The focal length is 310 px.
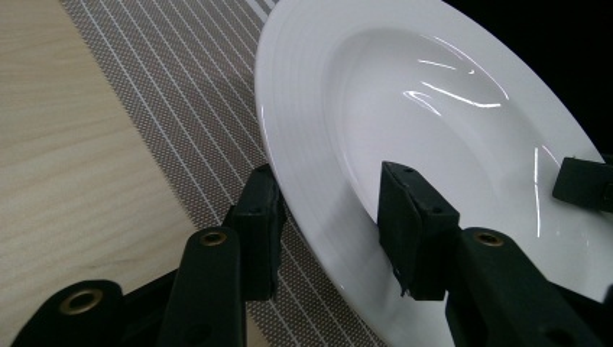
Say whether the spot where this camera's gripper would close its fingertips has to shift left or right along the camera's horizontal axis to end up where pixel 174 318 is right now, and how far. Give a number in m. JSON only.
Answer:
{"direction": "left", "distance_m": 0.031}

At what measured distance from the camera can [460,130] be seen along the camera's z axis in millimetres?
189

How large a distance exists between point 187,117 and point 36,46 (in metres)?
0.095

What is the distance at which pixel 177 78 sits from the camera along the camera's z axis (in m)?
0.219

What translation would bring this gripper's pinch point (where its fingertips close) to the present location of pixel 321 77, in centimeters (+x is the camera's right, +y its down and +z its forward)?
(-0.3, -4.7, 1.4)

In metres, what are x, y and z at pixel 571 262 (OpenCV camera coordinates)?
(0.134, 0.045, 0.158)

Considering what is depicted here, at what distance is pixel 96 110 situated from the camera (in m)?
0.182

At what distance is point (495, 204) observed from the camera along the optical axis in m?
0.176

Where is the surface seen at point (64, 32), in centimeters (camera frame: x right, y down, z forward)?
(-15.6, -9.1, 20.1)

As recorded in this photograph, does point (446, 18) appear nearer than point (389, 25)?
No

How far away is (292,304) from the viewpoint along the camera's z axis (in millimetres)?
171

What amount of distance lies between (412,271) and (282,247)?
119 millimetres

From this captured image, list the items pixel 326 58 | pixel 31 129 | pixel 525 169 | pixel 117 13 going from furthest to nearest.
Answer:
pixel 117 13 → pixel 525 169 → pixel 31 129 → pixel 326 58

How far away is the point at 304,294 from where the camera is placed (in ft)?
0.580

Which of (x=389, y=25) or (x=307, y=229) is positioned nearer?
(x=307, y=229)

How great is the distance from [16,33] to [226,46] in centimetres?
13.0

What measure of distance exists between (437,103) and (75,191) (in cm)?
20.4

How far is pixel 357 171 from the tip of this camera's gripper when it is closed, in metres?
0.034

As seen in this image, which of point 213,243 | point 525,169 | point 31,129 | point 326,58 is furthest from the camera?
point 525,169

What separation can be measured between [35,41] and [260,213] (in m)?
0.211

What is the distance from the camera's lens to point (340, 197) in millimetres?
98

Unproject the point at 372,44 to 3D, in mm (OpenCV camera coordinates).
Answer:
(35, -69, 168)

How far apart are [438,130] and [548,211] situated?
74 millimetres

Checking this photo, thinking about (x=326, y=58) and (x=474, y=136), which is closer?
(x=326, y=58)

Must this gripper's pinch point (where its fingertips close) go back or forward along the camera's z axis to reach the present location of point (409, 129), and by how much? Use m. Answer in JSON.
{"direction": "forward", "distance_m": 0.061}

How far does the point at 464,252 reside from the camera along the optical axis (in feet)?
0.218

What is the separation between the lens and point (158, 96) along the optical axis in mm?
205
